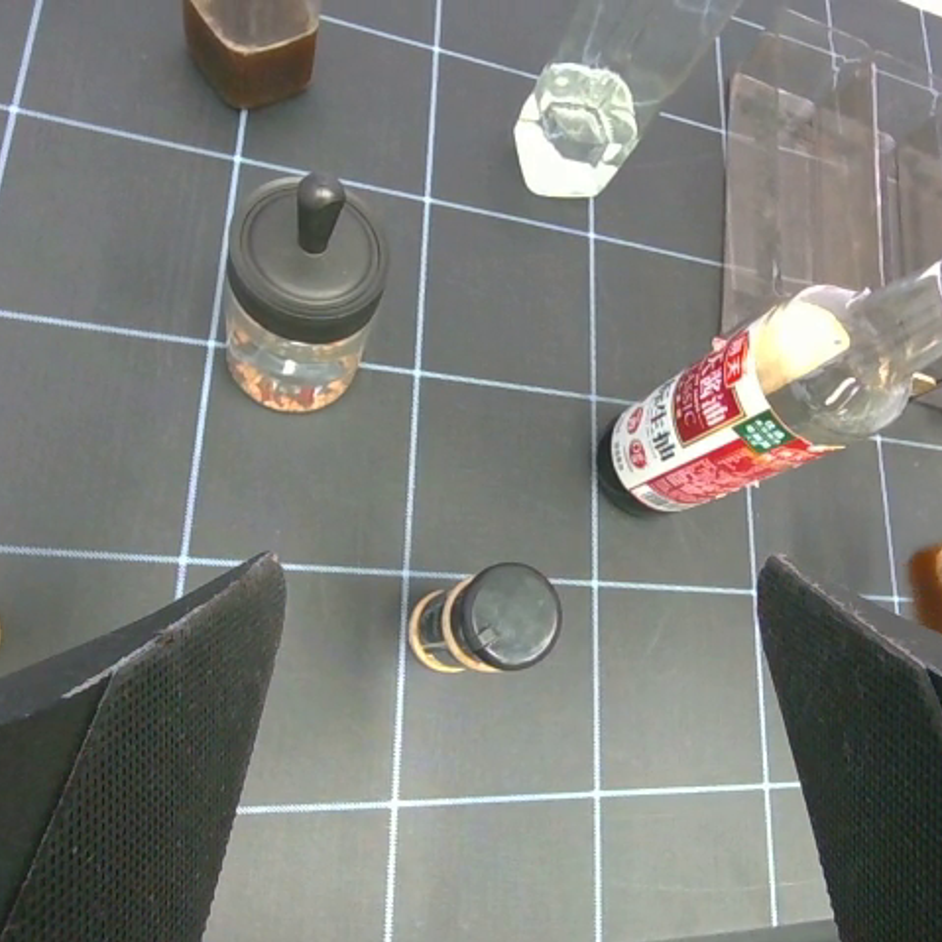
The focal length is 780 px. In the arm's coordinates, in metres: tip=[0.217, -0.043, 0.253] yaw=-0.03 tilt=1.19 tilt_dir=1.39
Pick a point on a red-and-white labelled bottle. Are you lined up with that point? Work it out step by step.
Red-and-white labelled bottle: at (722, 423)
Going straight down, the gripper lands at: (350, 650)
Error right in the picture: about 0.133 m
Error up in the picture: about 0.088 m
Picture right, in the arm's axes = (cos(yaw), sin(yaw)) = (cos(-0.03), sin(-0.03)) = (1.000, -0.030)
Picture up, in the arm's axes = (-sin(yaw), cos(yaw)) = (0.030, 1.000)
Move = error right * picture right + error up * picture up = 0.133 * (1.000, -0.030) + 0.088 * (0.030, 1.000) = (0.136, 0.084) m
Goal = tip + move = (0.217, -0.043) + (0.136, 0.084) = (0.353, 0.041) m
Length of the move = sqrt(0.136^2 + 0.084^2) = 0.160 m
Lined up (within 0.02 m)? 0.160 >= 0.02, so no
